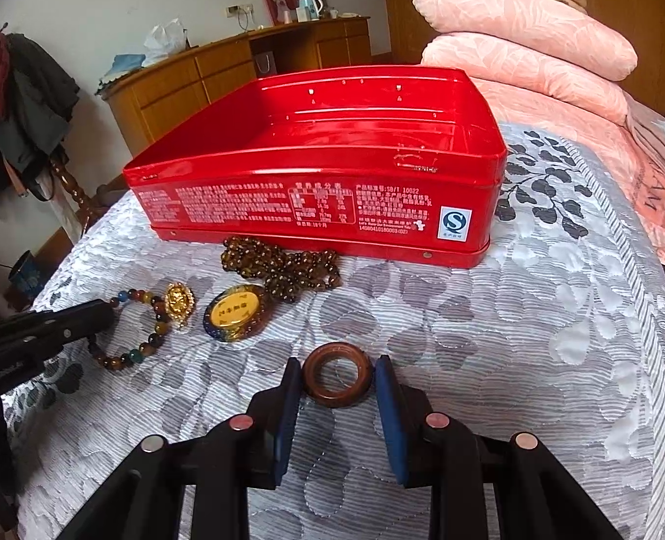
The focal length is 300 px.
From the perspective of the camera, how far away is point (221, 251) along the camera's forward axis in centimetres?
19.4

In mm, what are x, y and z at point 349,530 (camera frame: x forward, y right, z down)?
(79, 6, 95)

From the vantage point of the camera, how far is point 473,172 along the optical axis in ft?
0.373

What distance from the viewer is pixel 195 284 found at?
0.178 m

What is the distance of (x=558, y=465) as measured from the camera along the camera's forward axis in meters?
0.046

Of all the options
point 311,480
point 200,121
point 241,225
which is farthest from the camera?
point 200,121

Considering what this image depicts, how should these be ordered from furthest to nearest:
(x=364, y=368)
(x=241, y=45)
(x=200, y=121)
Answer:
(x=241, y=45), (x=200, y=121), (x=364, y=368)

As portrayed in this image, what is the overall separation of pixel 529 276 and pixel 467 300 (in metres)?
0.044

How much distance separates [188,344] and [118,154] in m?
1.949

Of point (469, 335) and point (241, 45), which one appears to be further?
point (241, 45)

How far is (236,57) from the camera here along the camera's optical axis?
53.66 inches

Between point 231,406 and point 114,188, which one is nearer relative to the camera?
point 231,406

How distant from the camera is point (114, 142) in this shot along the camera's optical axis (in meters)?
1.365

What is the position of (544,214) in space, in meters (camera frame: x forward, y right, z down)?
(0.177, 0.152, -0.042)

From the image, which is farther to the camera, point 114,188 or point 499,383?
point 114,188

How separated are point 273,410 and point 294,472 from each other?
42mm

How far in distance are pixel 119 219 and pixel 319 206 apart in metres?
0.253

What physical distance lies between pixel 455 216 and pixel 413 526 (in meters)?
0.134

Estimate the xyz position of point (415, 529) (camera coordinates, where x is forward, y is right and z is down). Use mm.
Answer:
(76, 30, 93)

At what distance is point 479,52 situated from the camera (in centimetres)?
59.6

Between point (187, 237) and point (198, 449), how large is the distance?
175 millimetres

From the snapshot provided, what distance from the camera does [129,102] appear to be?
108.0cm

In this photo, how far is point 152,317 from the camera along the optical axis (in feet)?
0.540
